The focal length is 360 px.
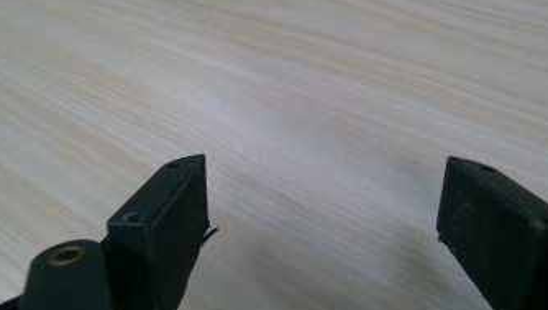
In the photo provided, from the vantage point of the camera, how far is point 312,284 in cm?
11.2

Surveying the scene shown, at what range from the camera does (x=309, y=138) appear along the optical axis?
138mm

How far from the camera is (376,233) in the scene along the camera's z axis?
0.118 m

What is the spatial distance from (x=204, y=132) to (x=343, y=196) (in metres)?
0.060

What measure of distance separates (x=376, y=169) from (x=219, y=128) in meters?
0.063

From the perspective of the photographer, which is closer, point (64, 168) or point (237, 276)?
point (237, 276)

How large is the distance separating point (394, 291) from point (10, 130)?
16.4 centimetres

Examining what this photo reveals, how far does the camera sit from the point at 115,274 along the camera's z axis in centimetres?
6.8

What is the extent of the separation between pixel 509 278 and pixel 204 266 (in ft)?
0.284

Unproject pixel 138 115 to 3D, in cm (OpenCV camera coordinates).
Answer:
(-5.7, -1.7, 15.2)

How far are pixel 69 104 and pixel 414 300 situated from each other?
157mm

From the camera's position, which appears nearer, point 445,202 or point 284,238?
point 445,202

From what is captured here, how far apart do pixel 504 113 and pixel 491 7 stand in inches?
2.42

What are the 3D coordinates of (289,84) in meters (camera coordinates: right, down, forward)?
(0.007, -0.030, 0.151)

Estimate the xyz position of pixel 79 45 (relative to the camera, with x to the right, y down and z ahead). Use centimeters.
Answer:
(-9.5, -5.4, 17.7)

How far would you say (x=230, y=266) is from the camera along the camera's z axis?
0.386ft

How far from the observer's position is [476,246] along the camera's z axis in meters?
0.078

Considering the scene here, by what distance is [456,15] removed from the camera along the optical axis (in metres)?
0.161

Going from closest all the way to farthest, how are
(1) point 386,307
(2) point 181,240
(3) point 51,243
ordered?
(2) point 181,240 < (1) point 386,307 < (3) point 51,243

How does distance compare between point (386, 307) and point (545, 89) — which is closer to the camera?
point (386, 307)

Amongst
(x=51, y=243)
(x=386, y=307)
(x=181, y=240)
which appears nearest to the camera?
(x=181, y=240)

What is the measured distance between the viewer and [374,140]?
0.441 feet

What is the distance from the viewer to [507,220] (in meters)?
0.069
